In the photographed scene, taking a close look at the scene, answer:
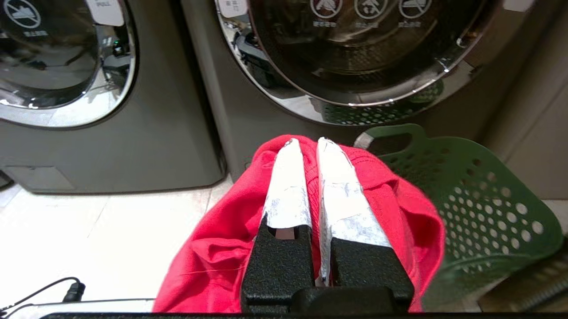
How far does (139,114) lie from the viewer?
701 mm

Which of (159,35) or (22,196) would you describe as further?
(22,196)

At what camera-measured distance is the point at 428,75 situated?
0.57 metres

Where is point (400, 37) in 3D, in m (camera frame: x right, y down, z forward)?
(0.210, -0.221, 0.528)

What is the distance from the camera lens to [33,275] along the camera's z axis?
764mm

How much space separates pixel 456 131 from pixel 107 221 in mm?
997

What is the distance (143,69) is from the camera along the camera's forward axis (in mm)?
619

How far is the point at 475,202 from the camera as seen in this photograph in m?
0.62

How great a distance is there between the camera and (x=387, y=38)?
53.0cm

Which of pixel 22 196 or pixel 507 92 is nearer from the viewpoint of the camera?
pixel 507 92

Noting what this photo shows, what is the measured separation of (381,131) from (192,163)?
535 millimetres

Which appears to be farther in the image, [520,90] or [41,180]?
[41,180]

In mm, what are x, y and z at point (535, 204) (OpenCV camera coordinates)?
(439, 81, 503)

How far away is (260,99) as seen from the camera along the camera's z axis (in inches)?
25.32

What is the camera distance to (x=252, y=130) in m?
0.71

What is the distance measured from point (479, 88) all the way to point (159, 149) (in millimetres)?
781

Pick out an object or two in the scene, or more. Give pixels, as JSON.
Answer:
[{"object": "red garment", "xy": [222, 248]}]

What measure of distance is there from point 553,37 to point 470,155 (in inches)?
9.84
